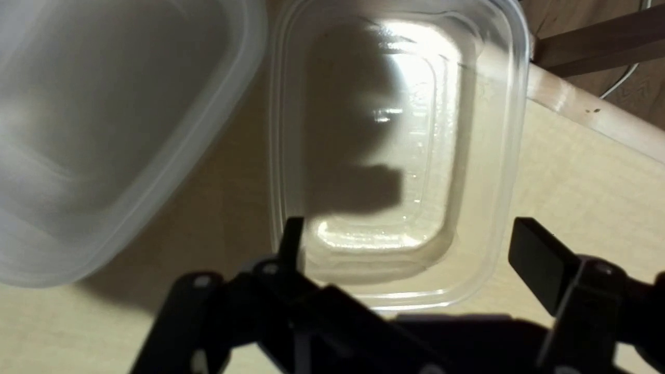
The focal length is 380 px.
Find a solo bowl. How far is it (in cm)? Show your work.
Position in the image: (415, 176)
Endpoints: (270, 156), (517, 156)
Size in the image = 517 - 270 = 247 px
Real size ~ 18.7 cm
Distance from the camera = focal length * real size / size in the image = 380 * 18.7 / 247 = 28.8 cm
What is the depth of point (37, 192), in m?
0.237
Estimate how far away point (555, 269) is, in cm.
12.7
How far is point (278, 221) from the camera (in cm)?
29.1
